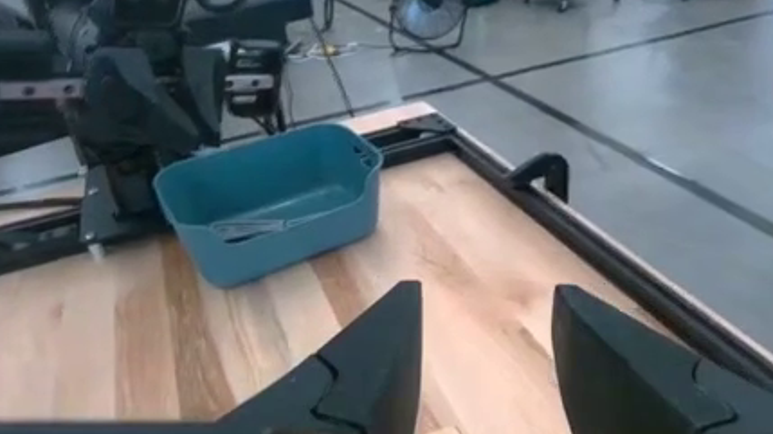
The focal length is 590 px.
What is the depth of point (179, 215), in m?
0.58
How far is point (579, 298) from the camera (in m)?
0.10
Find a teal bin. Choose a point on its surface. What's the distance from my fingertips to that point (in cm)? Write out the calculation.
Where the fingertips would meet: pixel (491, 309), depth ≈ 10.9 cm
Teal bin: pixel (271, 202), depth ≈ 64.8 cm
Forward = object depth − fingertip depth = 64.8 − 10.9 = 53.9 cm
Right of the fingertips ≈ -19.1 cm
Down from the fingertips ≈ -2.6 cm
Straight-line distance = √(forward² + right² + down²) = √(53.9² + (-19.1)² + (-2.6)²) = 57.2 cm
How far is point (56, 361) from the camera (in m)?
0.47
